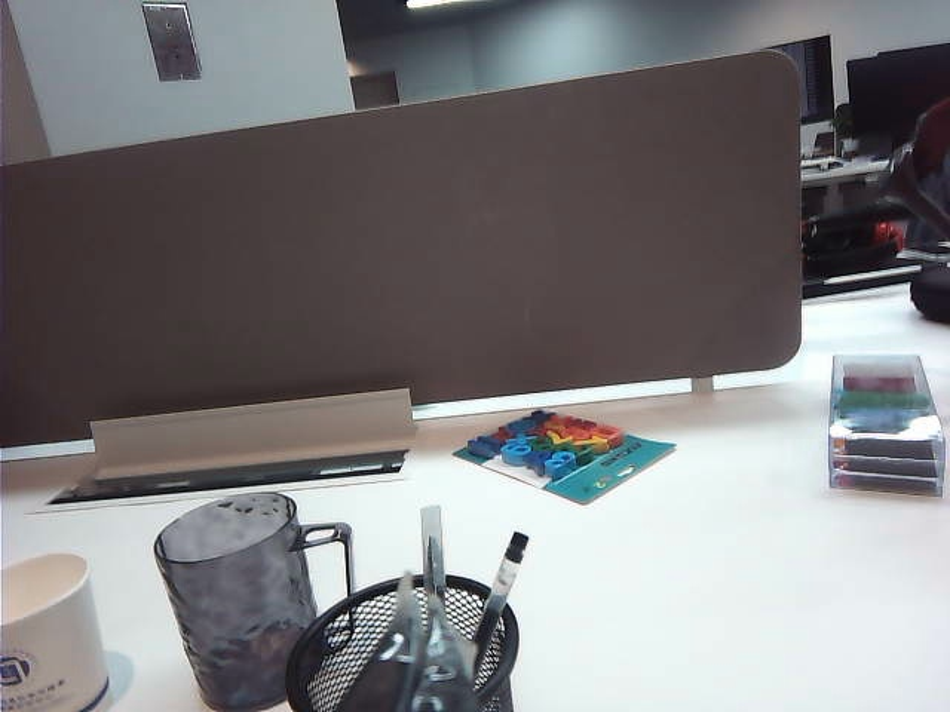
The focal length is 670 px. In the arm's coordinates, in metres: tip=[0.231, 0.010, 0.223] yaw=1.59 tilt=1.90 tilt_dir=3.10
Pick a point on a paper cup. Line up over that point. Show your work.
Paper cup: at (54, 660)
Spot straight below the gripper: below the picture
Gap right in the picture ≈ -0.245 m
Gap up in the picture ≈ 0.226 m
Picture right, in the arm's axes = (cos(yaw), sin(yaw)) = (cos(1.59), sin(1.59)) = (-0.019, 1.000)
Picture up, in the arm's axes = (-sin(yaw), cos(yaw)) = (-1.000, -0.019)
Move = gap right · picture right + gap up · picture up = -0.245 · (-0.019, 1.000) + 0.226 · (-1.000, -0.019) = (-0.221, -0.249) m
Goal = tip + move = (0.231, 0.010) + (-0.221, -0.249) = (0.010, -0.239) m
Length of the move = √((-0.221)² + (-0.249)²) = 0.333 m
Lined up already (within 0.02 m)? 0.333 ≥ 0.02, so no
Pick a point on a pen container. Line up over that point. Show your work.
Pen container: at (331, 653)
Spot straight below the gripper: below the picture
Gap right in the picture ≈ -0.076 m
Gap up in the picture ≈ 0.167 m
Picture right, in the arm's axes = (cos(yaw), sin(yaw)) = (cos(1.59), sin(1.59)) = (-0.019, 1.000)
Picture up, in the arm's axes = (-sin(yaw), cos(yaw)) = (-1.000, -0.019)
Move = gap right · picture right + gap up · picture up = -0.076 · (-0.019, 1.000) + 0.167 · (-1.000, -0.019) = (-0.166, -0.079) m
Goal = tip + move = (0.231, 0.010) + (-0.166, -0.079) = (0.065, -0.069) m
Length of the move = √((-0.166)² + (-0.079)²) = 0.184 m
Lined up already (within 0.02 m)? 0.184 ≥ 0.02, so no
